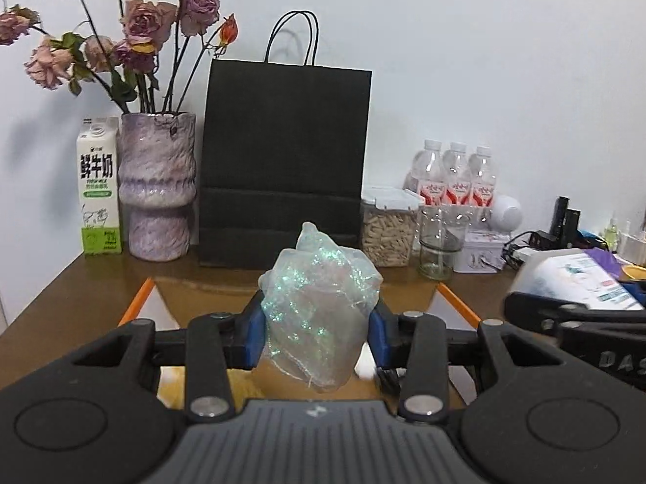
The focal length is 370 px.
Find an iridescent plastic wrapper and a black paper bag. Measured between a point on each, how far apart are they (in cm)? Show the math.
Iridescent plastic wrapper: pixel (322, 287), depth ≈ 13.0 cm
Black paper bag: pixel (284, 129), depth ≈ 56.1 cm
Difference in the image plane ≈ 16.1 cm
Depth difference = 56.1 - 13.0 = 43.1 cm
Straight-line distance = √(difference in the image plane² + depth difference²) = √(16.1² + 43.1²) = 46.0 cm
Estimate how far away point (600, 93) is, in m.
0.733
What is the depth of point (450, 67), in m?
0.674
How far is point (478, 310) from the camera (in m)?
0.503
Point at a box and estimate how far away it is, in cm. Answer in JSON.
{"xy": [95, 145], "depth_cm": 52.8}
